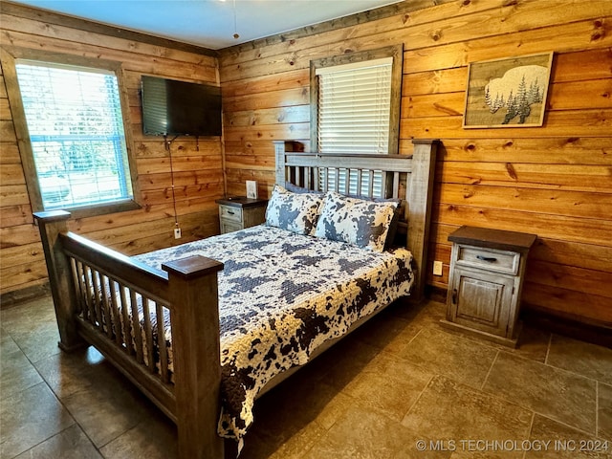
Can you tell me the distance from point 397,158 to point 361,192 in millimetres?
475

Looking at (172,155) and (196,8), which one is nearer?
(196,8)

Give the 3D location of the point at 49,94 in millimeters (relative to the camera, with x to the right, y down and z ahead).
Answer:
(-2195, -1157, 2953)

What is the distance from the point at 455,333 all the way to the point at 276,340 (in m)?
1.53

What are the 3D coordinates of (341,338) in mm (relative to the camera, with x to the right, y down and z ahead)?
(230, 703, 2219)

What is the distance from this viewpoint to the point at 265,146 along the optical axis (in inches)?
154

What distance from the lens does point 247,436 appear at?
5.32 feet

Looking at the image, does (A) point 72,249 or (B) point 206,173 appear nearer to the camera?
(A) point 72,249

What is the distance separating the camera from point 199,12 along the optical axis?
9.55ft

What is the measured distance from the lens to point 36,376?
2.01 metres

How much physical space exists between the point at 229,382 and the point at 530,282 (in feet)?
7.48

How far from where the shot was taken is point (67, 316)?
219cm

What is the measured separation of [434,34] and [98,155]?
3156 mm

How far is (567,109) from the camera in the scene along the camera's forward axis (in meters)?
2.21

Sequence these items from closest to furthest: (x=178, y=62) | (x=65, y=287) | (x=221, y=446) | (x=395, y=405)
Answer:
(x=221, y=446) → (x=395, y=405) → (x=65, y=287) → (x=178, y=62)

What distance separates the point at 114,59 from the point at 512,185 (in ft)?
11.9

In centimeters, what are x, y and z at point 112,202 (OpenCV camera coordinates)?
(-194, -27, 346)

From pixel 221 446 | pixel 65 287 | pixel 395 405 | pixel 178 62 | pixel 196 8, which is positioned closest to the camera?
pixel 221 446

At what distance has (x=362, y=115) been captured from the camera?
311cm

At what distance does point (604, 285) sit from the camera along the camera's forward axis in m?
2.25

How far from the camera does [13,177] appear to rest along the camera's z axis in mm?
2828

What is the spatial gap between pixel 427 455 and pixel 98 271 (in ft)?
5.96

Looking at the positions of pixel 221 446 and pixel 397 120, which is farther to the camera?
pixel 397 120
